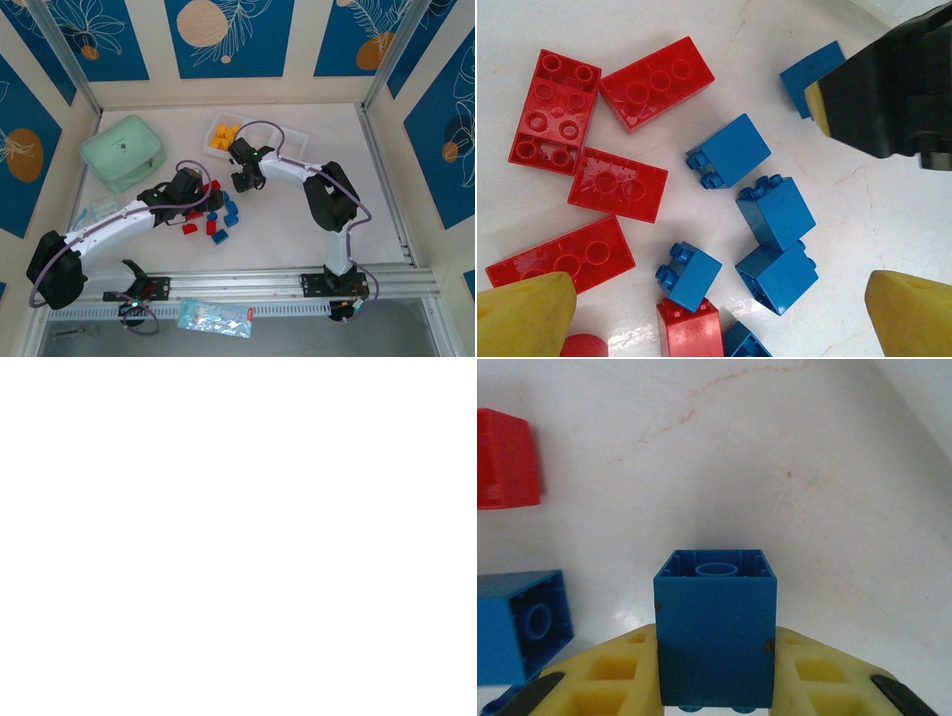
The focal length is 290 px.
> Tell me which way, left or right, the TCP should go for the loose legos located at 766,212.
Right, I think.
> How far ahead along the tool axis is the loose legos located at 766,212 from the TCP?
It's 3.5 in.
